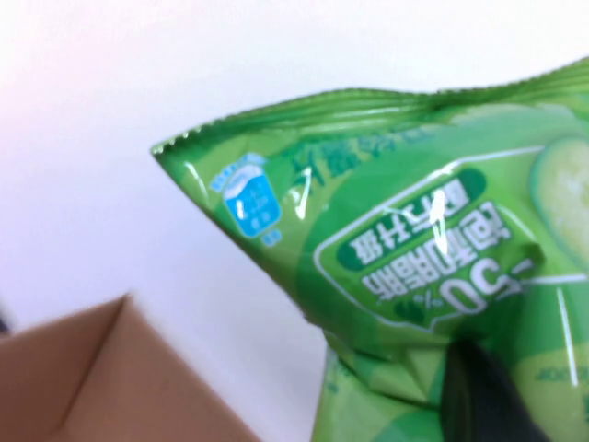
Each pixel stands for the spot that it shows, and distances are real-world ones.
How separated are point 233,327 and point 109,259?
129 millimetres

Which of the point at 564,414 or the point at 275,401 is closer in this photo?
the point at 564,414

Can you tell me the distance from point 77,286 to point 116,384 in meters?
0.091

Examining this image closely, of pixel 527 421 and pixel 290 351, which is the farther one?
pixel 290 351

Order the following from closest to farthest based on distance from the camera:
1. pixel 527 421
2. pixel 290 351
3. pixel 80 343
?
pixel 527 421, pixel 290 351, pixel 80 343

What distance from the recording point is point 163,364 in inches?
16.49

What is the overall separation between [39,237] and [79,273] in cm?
5.7

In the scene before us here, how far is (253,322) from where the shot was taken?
38.3 centimetres

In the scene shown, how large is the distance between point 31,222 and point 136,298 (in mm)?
138

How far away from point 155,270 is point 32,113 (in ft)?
0.602

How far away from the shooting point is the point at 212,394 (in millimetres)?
400

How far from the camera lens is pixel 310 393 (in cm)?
36.8

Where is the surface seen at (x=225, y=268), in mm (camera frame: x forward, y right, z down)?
(392, -48, 24)

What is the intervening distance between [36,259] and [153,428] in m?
0.188

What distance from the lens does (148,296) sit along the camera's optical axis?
432mm

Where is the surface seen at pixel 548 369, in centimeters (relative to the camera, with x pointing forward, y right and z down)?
(8.7, 3.9, 2.1)

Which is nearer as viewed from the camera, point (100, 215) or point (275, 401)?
point (275, 401)

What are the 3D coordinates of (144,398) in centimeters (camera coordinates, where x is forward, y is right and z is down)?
(43.3, -11.4, 12.7)

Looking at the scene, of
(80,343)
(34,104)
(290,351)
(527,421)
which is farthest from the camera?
(34,104)

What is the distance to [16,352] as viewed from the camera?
38.8 centimetres

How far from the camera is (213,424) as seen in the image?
0.401m

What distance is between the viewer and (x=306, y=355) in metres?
0.365

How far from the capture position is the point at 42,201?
48.6cm
